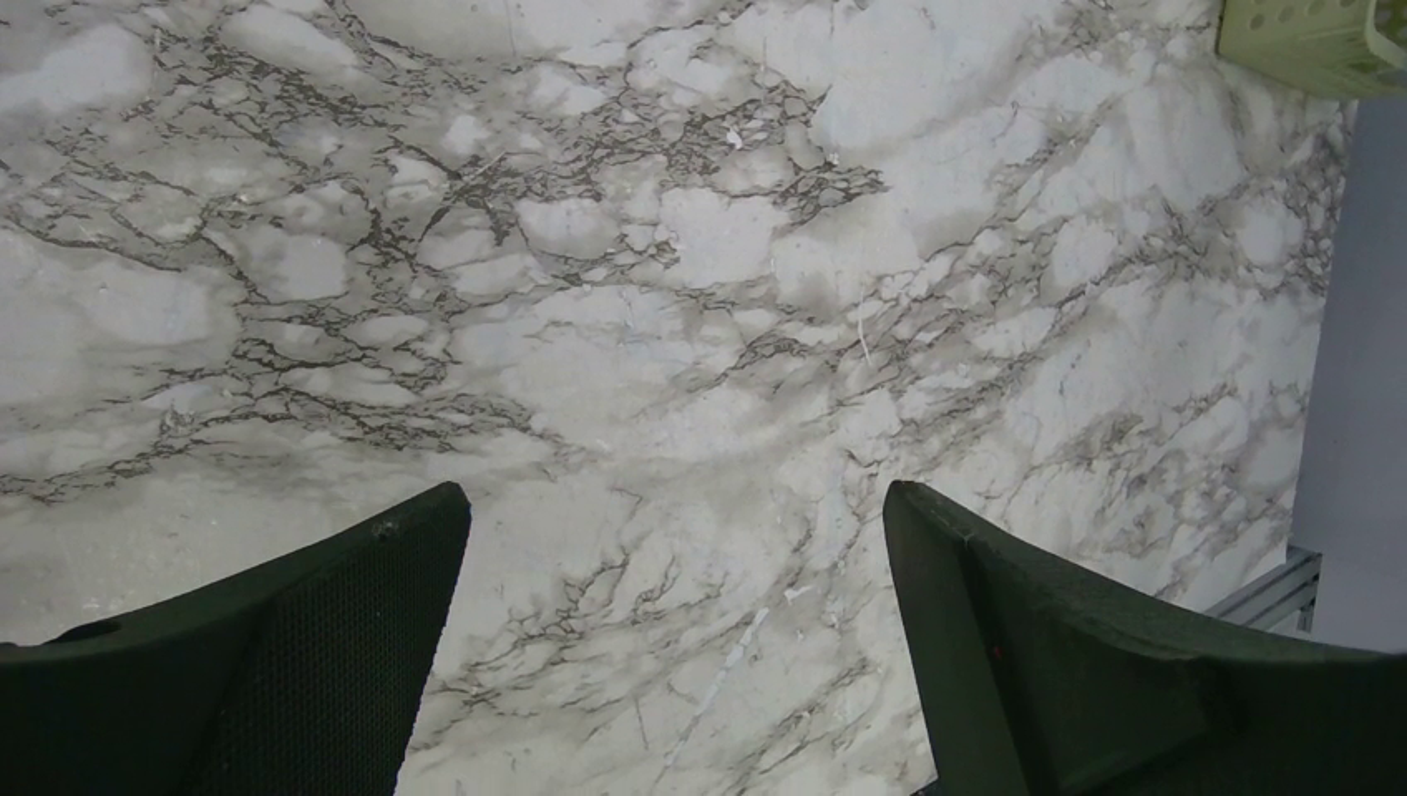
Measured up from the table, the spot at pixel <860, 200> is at zero centimetres.
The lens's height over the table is twenty-seven centimetres.
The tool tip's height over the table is fifteen centimetres.
